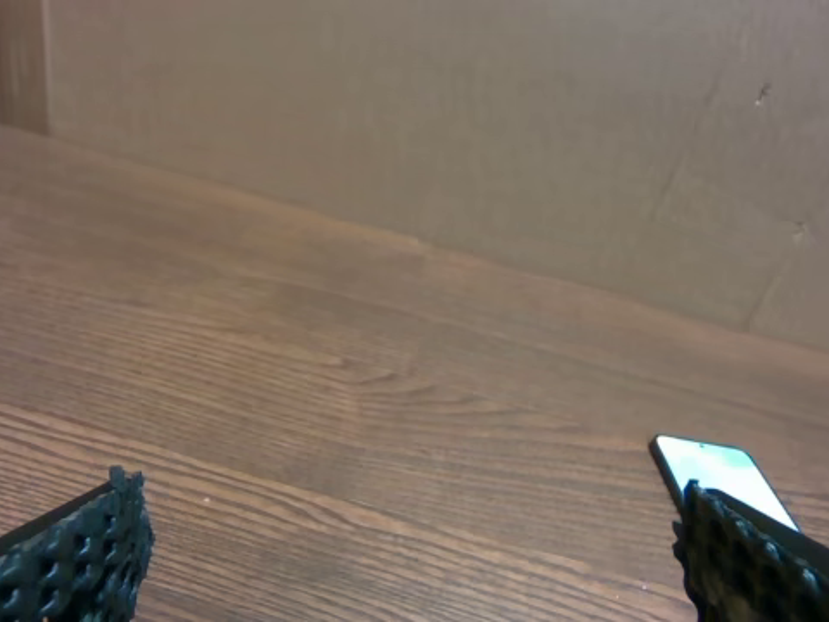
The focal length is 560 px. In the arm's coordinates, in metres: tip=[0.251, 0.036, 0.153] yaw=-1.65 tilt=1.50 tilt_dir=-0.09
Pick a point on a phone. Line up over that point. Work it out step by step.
Phone: at (719, 465)
Where the gripper would land: below the image
Offset right in the image: about 0.248 m
Offset up in the image: about 0.213 m
Image right, in the arm's axes = (cos(yaw), sin(yaw)) = (cos(-1.65), sin(-1.65)) = (-0.079, -0.997)
Image up, in the arm's axes = (-sin(yaw), cos(yaw)) = (0.997, -0.079)
Move = offset right * image right + offset up * image up = 0.248 * (-0.079, -0.997) + 0.213 * (0.997, -0.079) = (0.193, -0.264) m
Target = tip + move = (0.251, 0.036) + (0.193, -0.264) = (0.444, -0.228) m
Length of the move = sqrt(0.193^2 + (-0.264)^2) = 0.327 m
Already lined up (within 0.02 m)? 0.327 >= 0.02, so no
